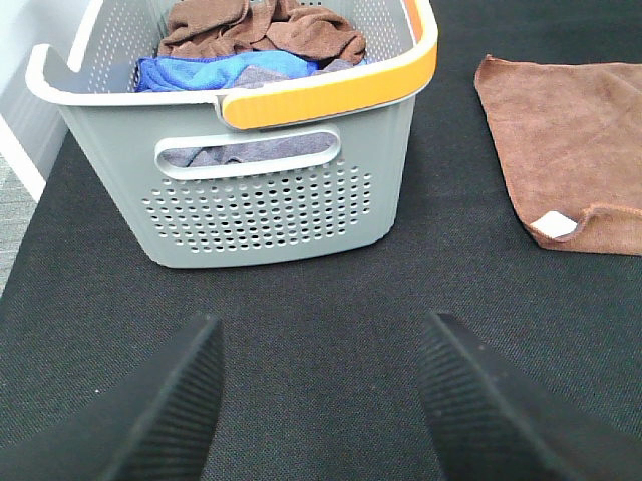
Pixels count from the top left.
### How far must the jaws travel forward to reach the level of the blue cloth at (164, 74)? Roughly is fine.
40 cm

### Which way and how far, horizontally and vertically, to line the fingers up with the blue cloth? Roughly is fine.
left 14 cm, up 3 cm

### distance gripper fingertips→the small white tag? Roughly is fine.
38 cm

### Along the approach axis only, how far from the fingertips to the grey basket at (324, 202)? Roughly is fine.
26 cm

